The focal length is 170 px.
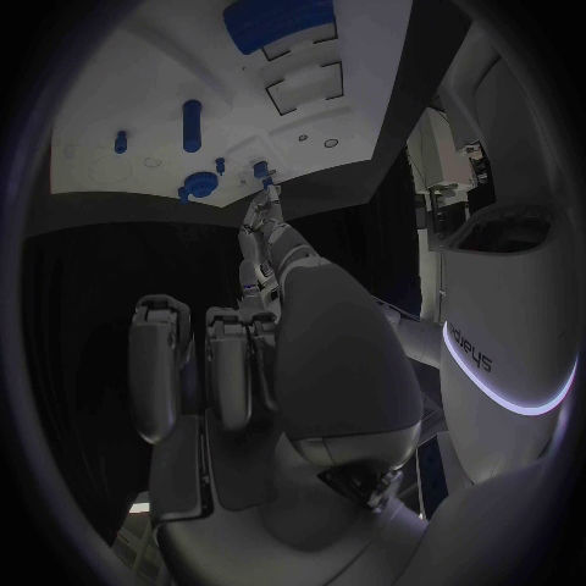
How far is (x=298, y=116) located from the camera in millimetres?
150

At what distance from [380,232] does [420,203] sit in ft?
4.461

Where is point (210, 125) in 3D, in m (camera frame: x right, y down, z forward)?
(-0.079, -0.134, 0.120)

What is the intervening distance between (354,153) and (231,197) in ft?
0.925

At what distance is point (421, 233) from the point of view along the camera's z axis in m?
1.967

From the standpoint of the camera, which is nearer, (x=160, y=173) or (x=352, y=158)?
(x=160, y=173)

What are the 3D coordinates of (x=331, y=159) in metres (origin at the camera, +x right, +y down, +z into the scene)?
(0.077, -0.197, 0.262)

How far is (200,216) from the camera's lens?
432mm

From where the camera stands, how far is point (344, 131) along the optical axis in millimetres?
181

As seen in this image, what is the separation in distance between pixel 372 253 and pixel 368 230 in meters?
0.160

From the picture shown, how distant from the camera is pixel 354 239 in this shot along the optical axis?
120.1 centimetres

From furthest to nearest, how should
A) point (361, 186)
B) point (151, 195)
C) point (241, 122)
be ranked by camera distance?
point (361, 186), point (151, 195), point (241, 122)

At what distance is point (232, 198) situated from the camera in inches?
14.38

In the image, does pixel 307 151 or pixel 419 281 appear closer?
pixel 307 151

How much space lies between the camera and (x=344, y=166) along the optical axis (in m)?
0.297

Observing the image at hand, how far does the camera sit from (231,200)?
14.84 inches

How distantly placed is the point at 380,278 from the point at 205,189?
137.0 cm

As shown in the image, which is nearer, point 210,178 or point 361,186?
point 210,178

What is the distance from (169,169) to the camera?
0.172 metres

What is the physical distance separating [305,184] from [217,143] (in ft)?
0.843

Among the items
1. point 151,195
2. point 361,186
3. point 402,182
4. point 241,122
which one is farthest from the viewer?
point 402,182

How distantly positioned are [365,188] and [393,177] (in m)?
1.071

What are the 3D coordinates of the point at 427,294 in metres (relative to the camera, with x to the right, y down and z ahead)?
(2.130, 0.037, 2.006)
